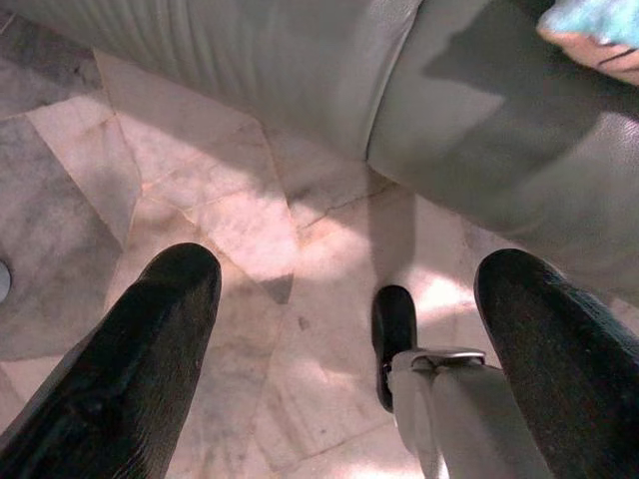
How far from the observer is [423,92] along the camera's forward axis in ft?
0.780

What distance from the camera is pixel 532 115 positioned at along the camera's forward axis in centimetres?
22.4

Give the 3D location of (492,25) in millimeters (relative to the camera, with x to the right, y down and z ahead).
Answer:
(93, -117, 223)

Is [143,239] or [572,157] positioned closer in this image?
[572,157]

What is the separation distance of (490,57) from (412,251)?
448mm

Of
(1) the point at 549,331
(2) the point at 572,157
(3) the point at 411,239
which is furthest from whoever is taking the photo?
(3) the point at 411,239

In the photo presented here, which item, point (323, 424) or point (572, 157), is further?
point (323, 424)

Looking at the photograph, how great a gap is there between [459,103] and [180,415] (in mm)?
220

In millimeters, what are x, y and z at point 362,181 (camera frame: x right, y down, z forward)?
(64, -92, 658)

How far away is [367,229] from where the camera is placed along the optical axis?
2.170 ft

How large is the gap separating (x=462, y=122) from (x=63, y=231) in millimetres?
729

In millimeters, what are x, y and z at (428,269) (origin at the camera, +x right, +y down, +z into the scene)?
(169, 51, 649)

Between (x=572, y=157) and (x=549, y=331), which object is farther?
(x=572, y=157)

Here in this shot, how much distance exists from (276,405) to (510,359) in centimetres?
67.4

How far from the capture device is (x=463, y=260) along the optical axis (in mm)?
643

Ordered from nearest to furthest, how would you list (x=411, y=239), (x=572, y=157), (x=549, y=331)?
(x=549, y=331)
(x=572, y=157)
(x=411, y=239)

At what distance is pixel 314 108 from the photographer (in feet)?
0.847

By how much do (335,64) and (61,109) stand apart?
67.3 cm

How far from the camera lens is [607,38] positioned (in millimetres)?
166

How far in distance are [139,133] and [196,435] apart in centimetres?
54.1

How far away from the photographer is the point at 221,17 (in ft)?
0.798

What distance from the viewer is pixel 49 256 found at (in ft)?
2.388

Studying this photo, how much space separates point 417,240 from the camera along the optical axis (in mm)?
651
